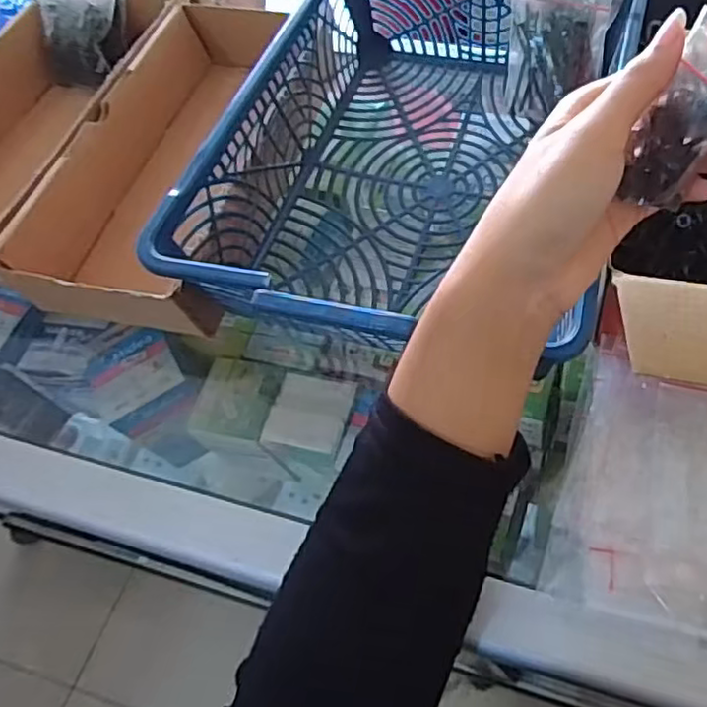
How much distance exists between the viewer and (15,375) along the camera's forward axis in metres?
0.637

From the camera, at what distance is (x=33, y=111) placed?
0.557 m

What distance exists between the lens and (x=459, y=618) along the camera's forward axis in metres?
0.289

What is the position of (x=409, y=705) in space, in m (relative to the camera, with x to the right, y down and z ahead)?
(0.026, 0.132, 0.282)

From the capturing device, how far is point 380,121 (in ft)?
1.535

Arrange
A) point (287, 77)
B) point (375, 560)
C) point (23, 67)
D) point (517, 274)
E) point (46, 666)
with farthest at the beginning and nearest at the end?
1. point (46, 666)
2. point (23, 67)
3. point (287, 77)
4. point (375, 560)
5. point (517, 274)

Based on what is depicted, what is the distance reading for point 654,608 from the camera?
11.29 inches

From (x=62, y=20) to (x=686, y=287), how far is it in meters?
0.518

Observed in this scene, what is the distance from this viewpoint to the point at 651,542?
0.283 metres

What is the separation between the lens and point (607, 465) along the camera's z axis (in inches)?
11.87

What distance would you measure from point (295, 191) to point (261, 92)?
2.82 inches

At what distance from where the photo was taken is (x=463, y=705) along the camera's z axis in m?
1.295

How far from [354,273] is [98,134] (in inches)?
7.96

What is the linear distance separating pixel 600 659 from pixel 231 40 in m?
0.509

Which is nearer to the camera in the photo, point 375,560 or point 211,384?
point 375,560

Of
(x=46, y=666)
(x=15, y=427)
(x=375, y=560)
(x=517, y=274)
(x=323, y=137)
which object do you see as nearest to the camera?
(x=517, y=274)

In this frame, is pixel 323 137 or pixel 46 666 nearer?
pixel 323 137

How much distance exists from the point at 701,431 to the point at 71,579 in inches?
61.14

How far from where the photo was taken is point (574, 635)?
0.302 m

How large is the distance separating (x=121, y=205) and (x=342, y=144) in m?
0.161

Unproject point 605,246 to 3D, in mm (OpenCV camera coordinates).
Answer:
(103, -44, 249)

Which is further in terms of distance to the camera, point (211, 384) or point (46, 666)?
point (46, 666)

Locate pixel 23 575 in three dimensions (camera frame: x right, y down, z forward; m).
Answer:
(-0.670, 0.437, 1.655)
